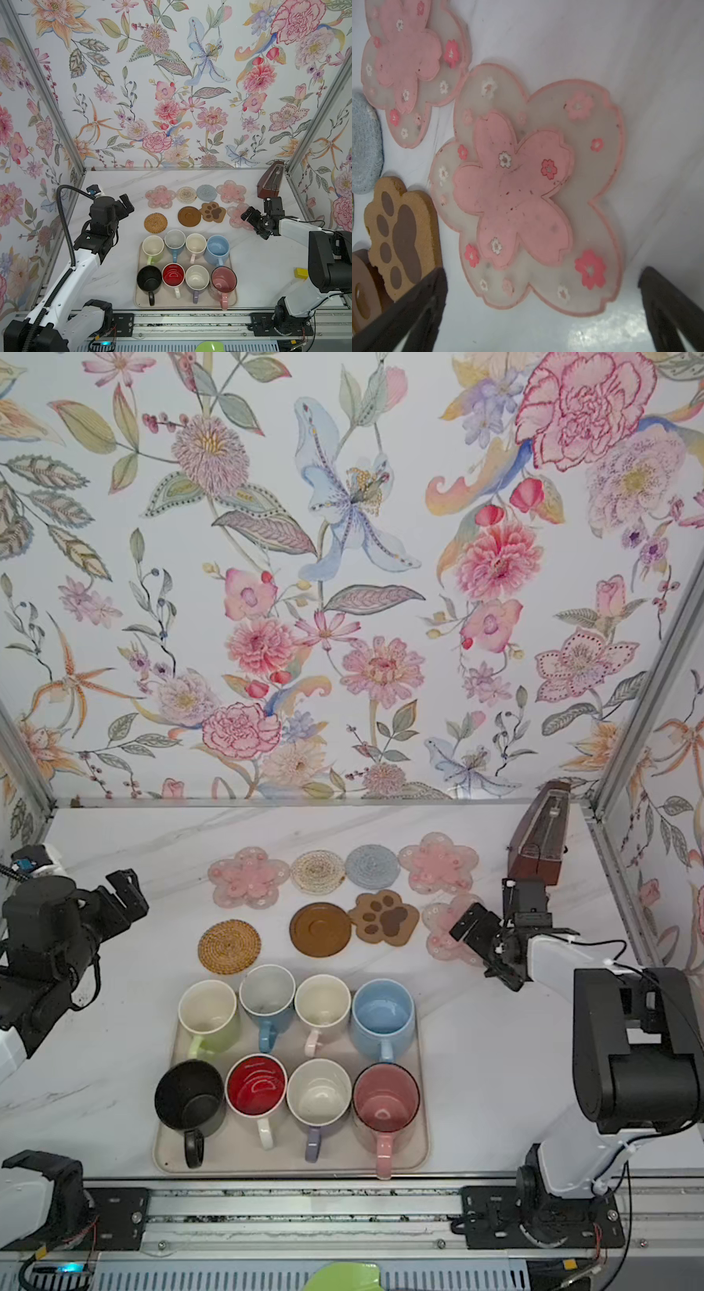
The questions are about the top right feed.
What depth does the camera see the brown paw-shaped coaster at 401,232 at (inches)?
7.7 inches
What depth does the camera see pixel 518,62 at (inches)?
4.7 inches
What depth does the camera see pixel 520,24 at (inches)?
4.5 inches
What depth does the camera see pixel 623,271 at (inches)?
3.9 inches
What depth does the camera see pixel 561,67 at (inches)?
4.1 inches
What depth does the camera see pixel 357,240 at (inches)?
10.6 inches
